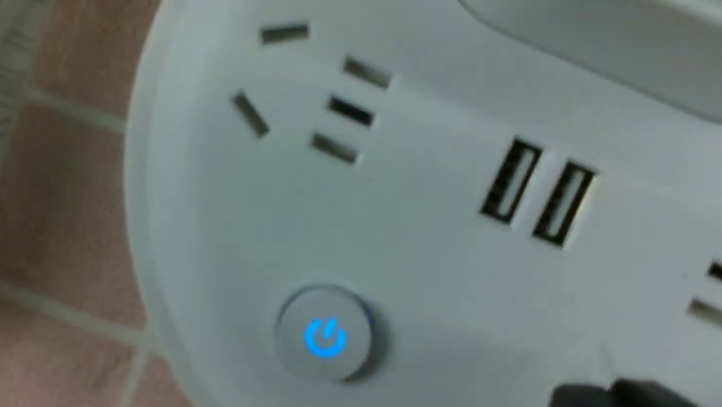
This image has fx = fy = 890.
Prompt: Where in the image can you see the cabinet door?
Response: Not in the image.

Prompt: What's the distance to the power button from the camera position (inches)? Digits only.
Response: 5.6

Prompt: I want to know how far pixel (110, 356) is from the camera. [inches] Digits only.
Response: 6.9

